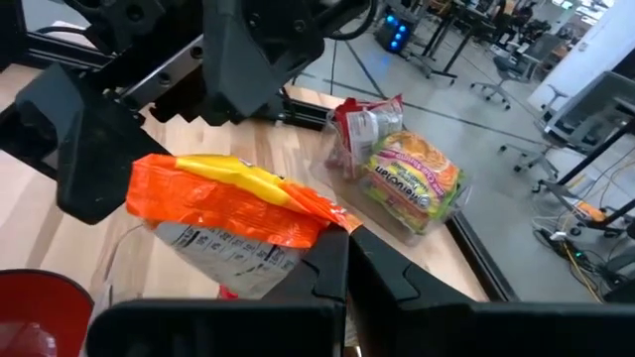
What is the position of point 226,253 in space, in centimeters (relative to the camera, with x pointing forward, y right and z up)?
(10.5, -3.0, -2.4)

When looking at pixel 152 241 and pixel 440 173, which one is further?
pixel 440 173

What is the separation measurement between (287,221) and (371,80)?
12.834 ft

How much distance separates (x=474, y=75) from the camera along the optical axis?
5.050 m

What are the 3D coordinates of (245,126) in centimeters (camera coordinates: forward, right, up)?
(59.7, -13.3, 9.9)

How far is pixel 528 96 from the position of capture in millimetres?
4807

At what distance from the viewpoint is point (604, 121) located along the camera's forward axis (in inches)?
113.12

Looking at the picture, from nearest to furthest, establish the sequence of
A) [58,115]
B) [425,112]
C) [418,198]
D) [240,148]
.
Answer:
[58,115]
[418,198]
[240,148]
[425,112]

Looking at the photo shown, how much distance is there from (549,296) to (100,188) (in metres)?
2.605

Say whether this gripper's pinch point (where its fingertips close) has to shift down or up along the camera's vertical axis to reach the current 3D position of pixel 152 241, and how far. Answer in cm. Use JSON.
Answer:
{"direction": "down", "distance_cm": 5.1}

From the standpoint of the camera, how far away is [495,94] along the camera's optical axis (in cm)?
505.8

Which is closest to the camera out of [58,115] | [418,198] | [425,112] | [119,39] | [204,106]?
[58,115]

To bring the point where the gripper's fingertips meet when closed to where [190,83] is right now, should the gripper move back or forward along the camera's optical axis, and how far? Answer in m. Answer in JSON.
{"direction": "forward", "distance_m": 0.051}

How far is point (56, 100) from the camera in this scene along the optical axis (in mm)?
128

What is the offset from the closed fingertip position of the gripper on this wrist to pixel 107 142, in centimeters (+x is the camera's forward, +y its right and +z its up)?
(1.4, -9.1, 3.3)

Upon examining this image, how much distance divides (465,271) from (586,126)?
11.051 ft

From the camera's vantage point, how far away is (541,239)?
2.551 metres

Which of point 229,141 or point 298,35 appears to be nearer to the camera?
point 298,35

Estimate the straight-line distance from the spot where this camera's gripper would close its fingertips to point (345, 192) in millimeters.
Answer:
454

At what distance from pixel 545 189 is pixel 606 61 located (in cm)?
221.0

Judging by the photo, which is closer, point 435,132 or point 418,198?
point 418,198

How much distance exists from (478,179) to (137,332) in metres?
3.262

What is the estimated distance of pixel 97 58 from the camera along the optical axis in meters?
0.545

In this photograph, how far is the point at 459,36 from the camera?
5059mm

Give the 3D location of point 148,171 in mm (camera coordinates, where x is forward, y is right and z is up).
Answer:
(96, -51, 3)

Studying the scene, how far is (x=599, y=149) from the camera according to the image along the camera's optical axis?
289.2 centimetres
